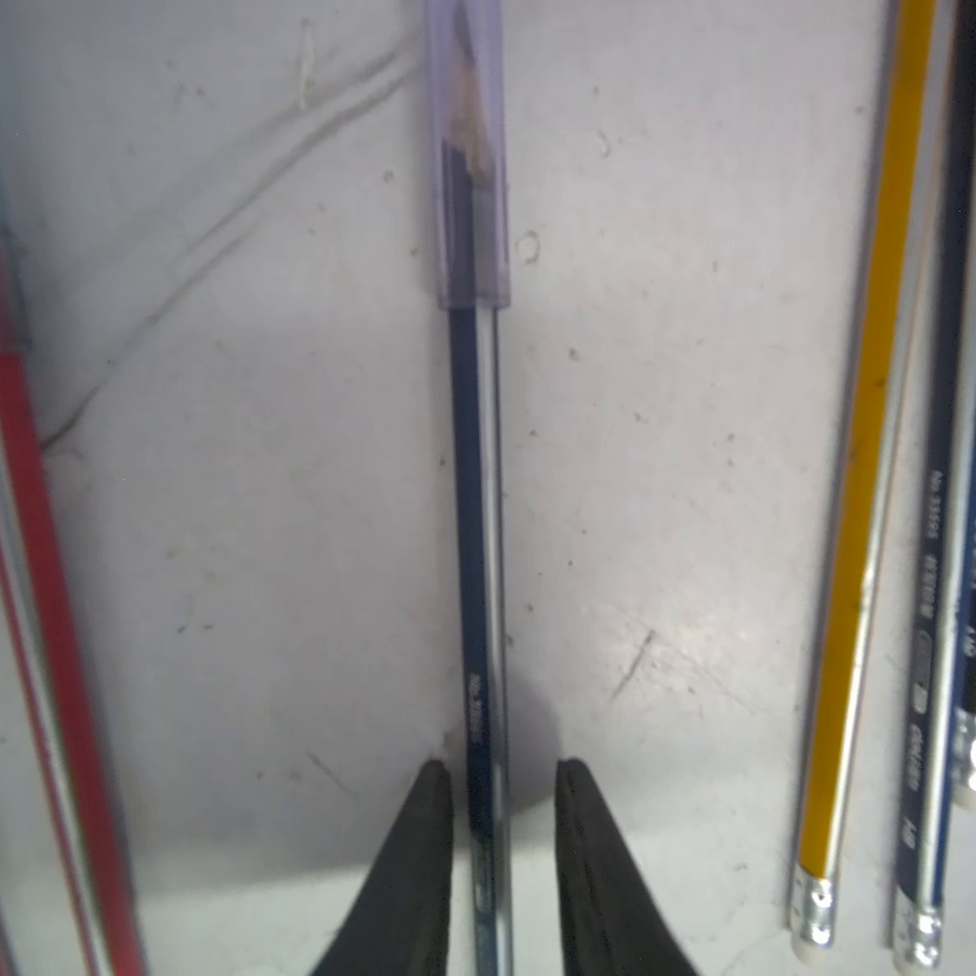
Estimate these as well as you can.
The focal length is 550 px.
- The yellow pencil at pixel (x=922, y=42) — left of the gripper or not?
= no
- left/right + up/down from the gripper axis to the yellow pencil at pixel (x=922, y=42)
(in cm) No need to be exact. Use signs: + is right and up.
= [6, 11]
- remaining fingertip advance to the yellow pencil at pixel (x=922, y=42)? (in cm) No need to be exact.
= 4
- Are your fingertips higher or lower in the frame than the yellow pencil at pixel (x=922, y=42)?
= lower
